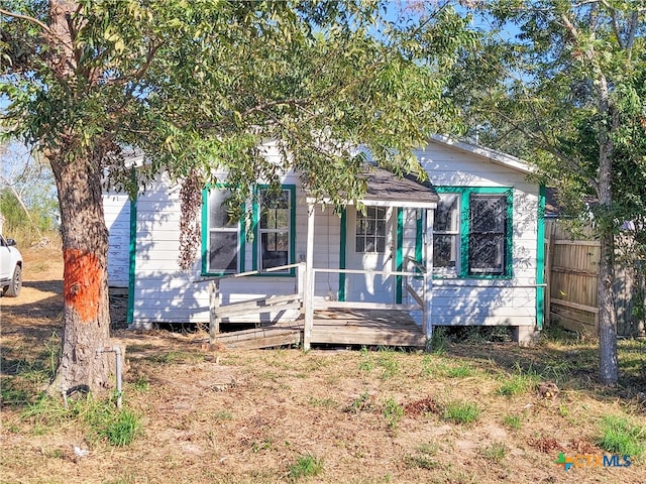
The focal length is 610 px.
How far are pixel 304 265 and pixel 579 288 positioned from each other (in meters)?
5.51

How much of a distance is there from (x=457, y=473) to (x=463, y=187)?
6716 millimetres

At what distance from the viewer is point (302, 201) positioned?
1034 centimetres

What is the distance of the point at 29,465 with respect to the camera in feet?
15.3

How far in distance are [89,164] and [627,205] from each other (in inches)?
227

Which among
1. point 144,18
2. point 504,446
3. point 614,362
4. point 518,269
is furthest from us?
point 518,269

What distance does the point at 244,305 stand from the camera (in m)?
9.10

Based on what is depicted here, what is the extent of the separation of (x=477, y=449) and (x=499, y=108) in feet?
16.6

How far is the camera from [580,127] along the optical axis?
7441 mm

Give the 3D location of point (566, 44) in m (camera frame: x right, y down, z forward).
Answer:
(3.10, -2.51, 7.77)

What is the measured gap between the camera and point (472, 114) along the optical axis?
30.7ft

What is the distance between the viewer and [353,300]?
10.8 meters

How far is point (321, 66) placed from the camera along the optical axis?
5.76 meters

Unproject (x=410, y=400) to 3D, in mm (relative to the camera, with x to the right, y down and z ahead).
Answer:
(918, 1671, 6410)

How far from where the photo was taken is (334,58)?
5.61m

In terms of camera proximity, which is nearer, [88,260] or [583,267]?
[88,260]

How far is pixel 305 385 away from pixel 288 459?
81.5 inches

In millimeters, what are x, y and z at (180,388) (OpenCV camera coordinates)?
(-1562, 1606, 6668)

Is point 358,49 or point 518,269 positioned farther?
point 518,269

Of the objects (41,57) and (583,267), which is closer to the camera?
(41,57)

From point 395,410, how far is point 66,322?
3.31 meters

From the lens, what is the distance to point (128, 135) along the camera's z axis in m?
5.44

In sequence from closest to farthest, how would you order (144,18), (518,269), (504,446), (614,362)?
(144,18), (504,446), (614,362), (518,269)
